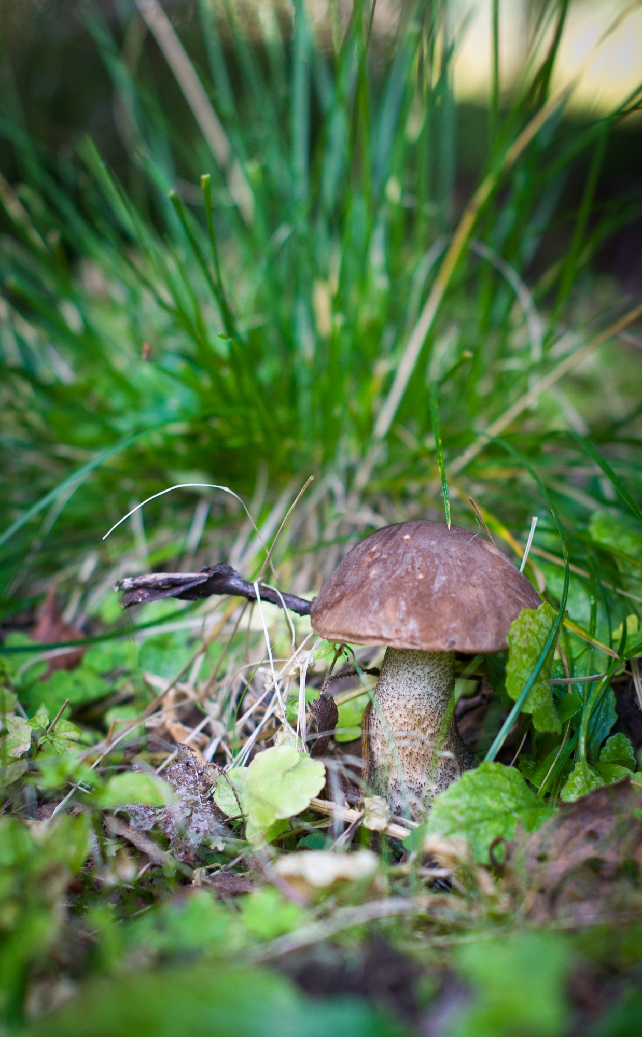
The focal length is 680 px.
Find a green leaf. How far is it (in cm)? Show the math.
Pixel: (486, 808)
Endpoints: (413, 832), (540, 799)
Span in pixels = √((540 − 413)² + (832 − 799)²) = 131 px
Actual span ≈ 3.7 cm
Distance from the camera = focal length × actual span ÷ span in pixels = 680 × 3.7 ÷ 131 = 19.2 cm
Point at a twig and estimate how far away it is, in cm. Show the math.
Pixel: (201, 587)
Endpoints: (116, 583), (311, 601)
Span in pixels = √((311 − 116)² + (601 − 583)²) = 196 px
Actual span ≈ 6.9 cm
Distance from the camera = focal length × actual span ÷ span in pixels = 680 × 6.9 ÷ 196 = 23.9 cm
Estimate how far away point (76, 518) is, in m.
0.39
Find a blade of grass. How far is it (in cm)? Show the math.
Pixel: (453, 262)
Endpoints: (372, 436), (559, 91)
Span in pixels = √((559 − 372)² + (436 − 91)²) = 392 px
Actual span ≈ 21.2 cm
Distance from the camera = focal length × actual span ÷ span in pixels = 680 × 21.2 ÷ 392 = 36.8 cm
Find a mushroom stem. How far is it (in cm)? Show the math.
Pixel: (414, 731)
Endpoints: (409, 818), (418, 652)
Span in pixels = √((418 − 409)² + (818 − 652)²) = 166 px
Actual span ≈ 5.6 cm
Distance from the camera = focal length × actual span ÷ span in pixels = 680 × 5.6 ÷ 166 = 22.9 cm
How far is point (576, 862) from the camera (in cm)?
17.8
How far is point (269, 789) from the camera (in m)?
0.20
